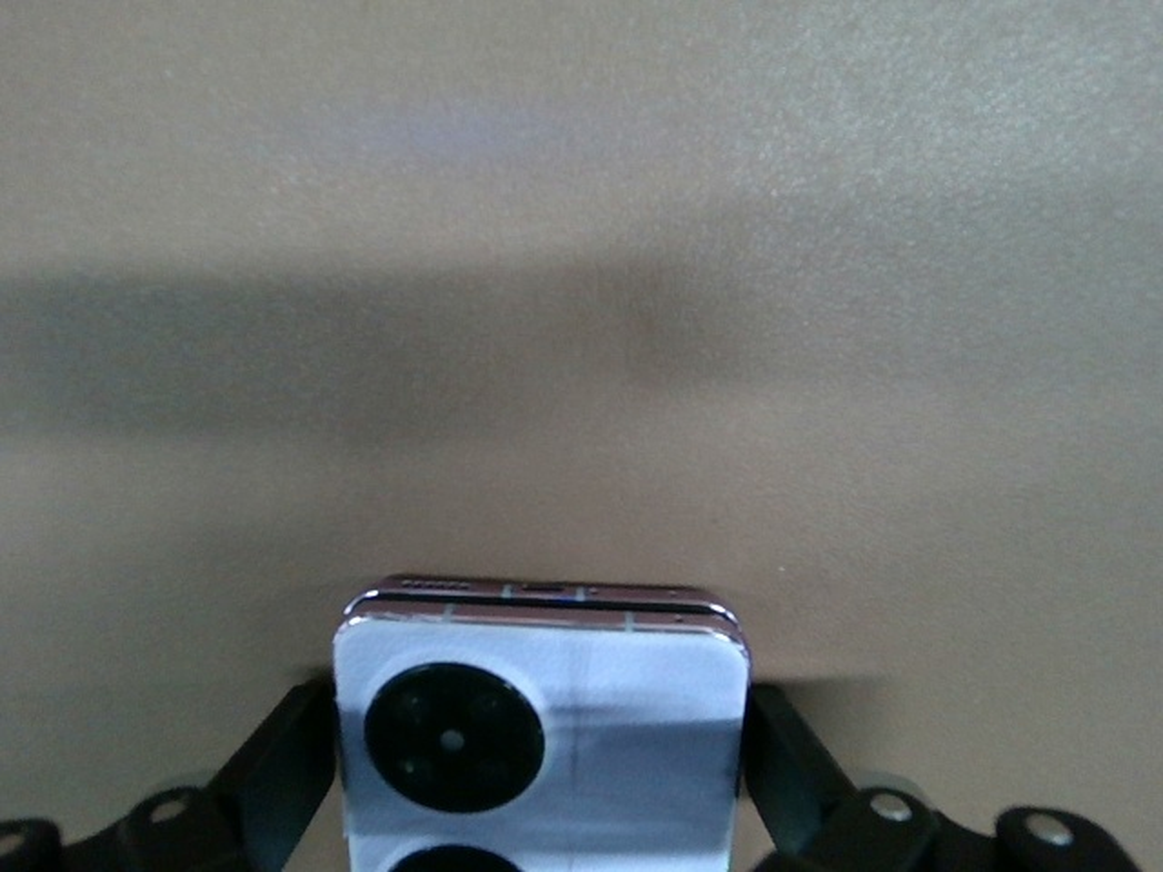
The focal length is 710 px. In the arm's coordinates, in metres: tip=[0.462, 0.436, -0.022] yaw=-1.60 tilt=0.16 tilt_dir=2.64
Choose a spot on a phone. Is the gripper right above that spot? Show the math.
Phone: at (535, 725)
Spot straight below the gripper: (539, 694)
Gap right in the picture ≈ 0.005 m
Gap up in the picture ≈ 0.022 m (measured in the arm's xy plane; from this camera angle, the point appears below the landing spot)
Picture right, in the arm's axes = (cos(yaw), sin(yaw)) = (cos(-1.60), sin(-1.60)) = (-0.029, -1.000)
Picture up, in the arm's axes = (-sin(yaw), cos(yaw)) = (1.000, -0.029)
Move = gap right * picture right + gap up * picture up = 0.005 * (-0.029, -1.000) + 0.022 * (1.000, -0.029) = (0.022, -0.006) m
Goal = tip + move = (0.462, 0.436) + (0.022, -0.006) = (0.484, 0.430) m
Distance to move = sqrt(0.022^2 + (-0.006)^2) = 0.023 m
Lined up (within 0.02 m)? 0.023 >= 0.02, so no
